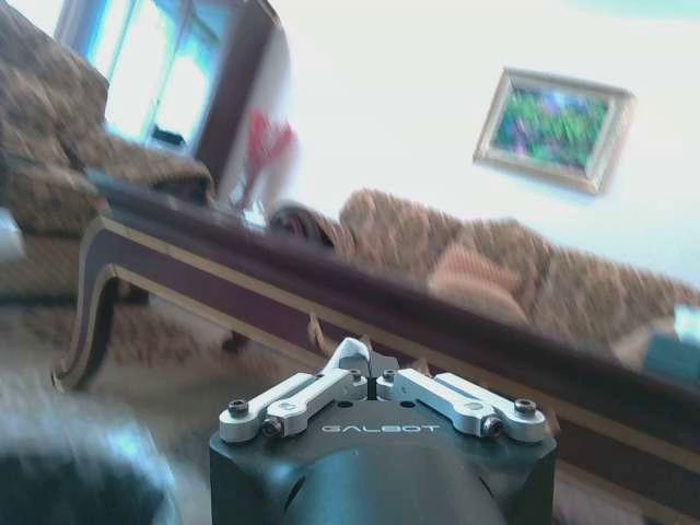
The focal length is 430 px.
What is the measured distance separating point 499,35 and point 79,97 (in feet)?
8.298

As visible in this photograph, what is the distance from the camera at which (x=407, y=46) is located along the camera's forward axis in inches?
119.02

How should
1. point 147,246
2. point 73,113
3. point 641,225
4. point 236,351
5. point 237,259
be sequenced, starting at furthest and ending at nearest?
point 641,225, point 73,113, point 236,351, point 147,246, point 237,259

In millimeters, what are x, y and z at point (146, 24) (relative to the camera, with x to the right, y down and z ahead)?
(-1525, -1849, 3263)

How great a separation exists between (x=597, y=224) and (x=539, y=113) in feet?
2.592

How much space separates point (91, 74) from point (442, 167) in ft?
6.749

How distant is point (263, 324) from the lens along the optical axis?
84.5cm

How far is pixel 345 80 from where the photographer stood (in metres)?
3.149

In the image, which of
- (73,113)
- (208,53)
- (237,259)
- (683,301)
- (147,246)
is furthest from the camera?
(208,53)

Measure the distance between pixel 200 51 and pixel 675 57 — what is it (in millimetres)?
3109

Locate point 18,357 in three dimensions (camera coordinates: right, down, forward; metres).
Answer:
(-0.827, 0.234, 1.075)

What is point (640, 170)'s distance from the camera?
8.250ft

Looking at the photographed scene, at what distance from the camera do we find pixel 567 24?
270.5cm

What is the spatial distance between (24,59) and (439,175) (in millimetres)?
2261

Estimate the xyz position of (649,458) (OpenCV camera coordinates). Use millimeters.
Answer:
(455, 290, 633)

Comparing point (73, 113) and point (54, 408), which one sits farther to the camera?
point (73, 113)

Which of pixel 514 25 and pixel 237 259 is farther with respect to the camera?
pixel 514 25

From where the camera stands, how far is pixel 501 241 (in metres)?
2.466

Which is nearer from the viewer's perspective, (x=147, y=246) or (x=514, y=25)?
(x=147, y=246)

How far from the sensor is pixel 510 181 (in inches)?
107.98

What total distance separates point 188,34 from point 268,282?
3053 mm

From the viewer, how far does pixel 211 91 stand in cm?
299.1

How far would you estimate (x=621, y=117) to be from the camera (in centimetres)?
255.3
